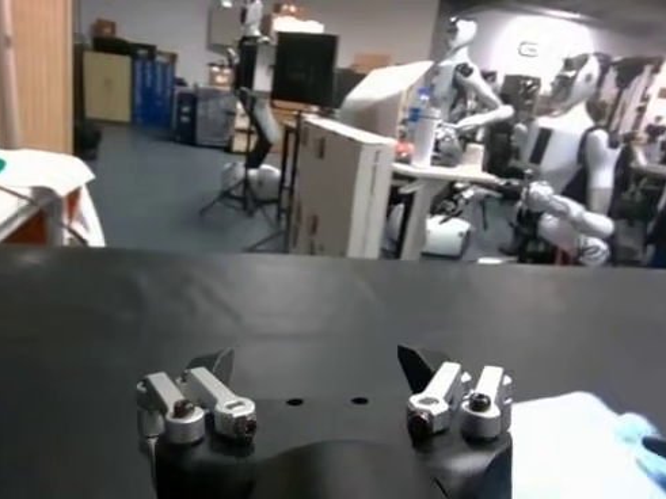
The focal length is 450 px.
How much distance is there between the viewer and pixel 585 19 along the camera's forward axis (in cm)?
576.8

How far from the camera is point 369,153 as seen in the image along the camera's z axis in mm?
1319

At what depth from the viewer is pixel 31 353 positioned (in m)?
0.344

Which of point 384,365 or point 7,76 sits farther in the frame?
point 7,76

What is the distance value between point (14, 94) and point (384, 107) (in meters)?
1.757

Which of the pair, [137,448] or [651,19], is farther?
[651,19]

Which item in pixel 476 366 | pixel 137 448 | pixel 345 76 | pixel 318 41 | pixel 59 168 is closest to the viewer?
pixel 137 448

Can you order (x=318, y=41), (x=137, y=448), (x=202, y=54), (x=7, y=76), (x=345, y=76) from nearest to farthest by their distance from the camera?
1. (x=137, y=448)
2. (x=7, y=76)
3. (x=318, y=41)
4. (x=345, y=76)
5. (x=202, y=54)

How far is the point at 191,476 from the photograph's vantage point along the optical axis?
0.448 ft

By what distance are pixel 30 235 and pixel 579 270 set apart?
1157 millimetres

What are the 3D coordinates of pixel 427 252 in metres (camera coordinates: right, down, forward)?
(0.631, 0.023, 3.053)

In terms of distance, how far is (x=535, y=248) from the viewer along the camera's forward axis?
2.349 metres

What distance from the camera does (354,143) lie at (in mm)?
1351

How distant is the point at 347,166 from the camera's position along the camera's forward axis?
55.04 inches

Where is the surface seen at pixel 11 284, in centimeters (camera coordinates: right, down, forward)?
(-33.1, 3.6, 43.2)

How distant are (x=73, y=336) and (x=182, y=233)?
8.433 ft

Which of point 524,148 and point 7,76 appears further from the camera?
point 524,148

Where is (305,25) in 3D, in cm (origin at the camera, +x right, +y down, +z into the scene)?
(-38.3, -308.7, 610.8)

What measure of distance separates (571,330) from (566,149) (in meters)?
1.674

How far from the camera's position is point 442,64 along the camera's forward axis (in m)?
2.877

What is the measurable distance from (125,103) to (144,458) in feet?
24.459

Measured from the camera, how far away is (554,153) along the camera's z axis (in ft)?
6.553

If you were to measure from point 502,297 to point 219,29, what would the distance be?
682.3cm
